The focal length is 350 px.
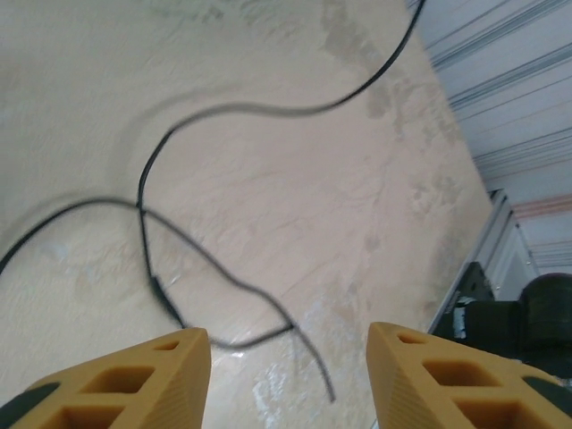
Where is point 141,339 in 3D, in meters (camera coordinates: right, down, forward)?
(-0.083, 0.074, 0.203)

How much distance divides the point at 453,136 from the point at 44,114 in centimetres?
52.5

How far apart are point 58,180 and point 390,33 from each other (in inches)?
17.63

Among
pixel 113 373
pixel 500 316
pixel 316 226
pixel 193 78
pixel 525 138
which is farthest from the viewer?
pixel 525 138

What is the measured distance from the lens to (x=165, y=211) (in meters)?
0.228

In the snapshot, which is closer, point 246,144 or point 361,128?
point 246,144

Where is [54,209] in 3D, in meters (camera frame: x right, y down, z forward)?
(-0.125, -0.001, 0.188)

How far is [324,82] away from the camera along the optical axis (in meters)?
0.359

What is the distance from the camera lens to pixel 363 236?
1.144 ft

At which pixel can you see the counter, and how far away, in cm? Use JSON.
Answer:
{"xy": [295, 179], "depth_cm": 30.6}

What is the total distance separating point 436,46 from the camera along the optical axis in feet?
1.907

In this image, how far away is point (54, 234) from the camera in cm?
18.6

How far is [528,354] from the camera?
338mm

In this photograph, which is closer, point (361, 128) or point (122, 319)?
point (122, 319)

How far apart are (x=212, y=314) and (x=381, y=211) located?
0.221m

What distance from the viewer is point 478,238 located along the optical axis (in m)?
0.519

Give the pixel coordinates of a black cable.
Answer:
[139,208]

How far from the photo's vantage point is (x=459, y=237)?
0.479 metres

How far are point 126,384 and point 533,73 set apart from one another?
25.73 inches
